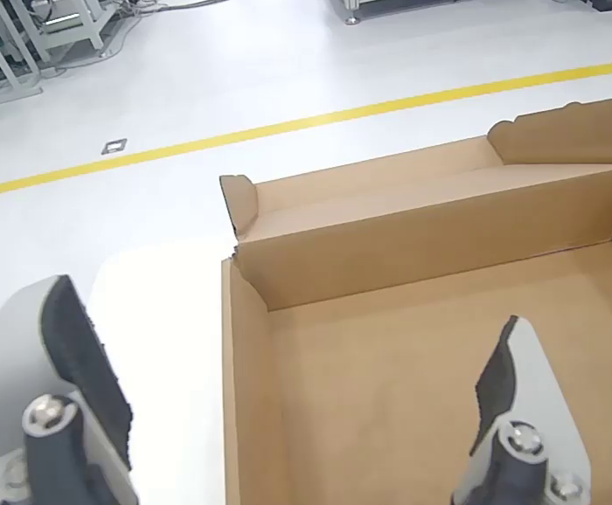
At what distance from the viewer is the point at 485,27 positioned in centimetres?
262.1

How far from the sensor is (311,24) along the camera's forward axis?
3.101m

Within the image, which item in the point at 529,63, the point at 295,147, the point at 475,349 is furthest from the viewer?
the point at 529,63

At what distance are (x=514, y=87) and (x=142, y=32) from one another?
3.080 m

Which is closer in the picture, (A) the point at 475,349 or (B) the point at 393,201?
(A) the point at 475,349

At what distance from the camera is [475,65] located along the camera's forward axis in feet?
7.511

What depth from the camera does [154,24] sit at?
3.777 m

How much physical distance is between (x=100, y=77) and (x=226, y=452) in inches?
138.43

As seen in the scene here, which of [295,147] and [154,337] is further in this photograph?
[295,147]

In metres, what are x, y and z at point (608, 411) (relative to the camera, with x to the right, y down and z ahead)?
(0.189, 0.099, 0.252)

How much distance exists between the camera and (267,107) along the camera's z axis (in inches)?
90.53

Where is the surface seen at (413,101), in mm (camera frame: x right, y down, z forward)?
(515, -723, 2111)

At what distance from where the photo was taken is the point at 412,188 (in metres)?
0.443

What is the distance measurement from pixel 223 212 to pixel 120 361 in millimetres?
1401

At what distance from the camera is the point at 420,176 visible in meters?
0.534

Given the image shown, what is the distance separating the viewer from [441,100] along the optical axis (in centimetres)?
208.0

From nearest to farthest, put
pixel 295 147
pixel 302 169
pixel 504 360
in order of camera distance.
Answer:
pixel 504 360, pixel 302 169, pixel 295 147

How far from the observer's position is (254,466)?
8.28 inches

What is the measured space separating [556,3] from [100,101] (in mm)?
2989

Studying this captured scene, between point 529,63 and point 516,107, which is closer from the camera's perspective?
point 516,107

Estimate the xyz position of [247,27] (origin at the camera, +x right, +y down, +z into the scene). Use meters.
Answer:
(-0.438, -1.684, 3.267)

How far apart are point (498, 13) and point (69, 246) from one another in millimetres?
2831

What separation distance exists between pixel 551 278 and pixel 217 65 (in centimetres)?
291.6
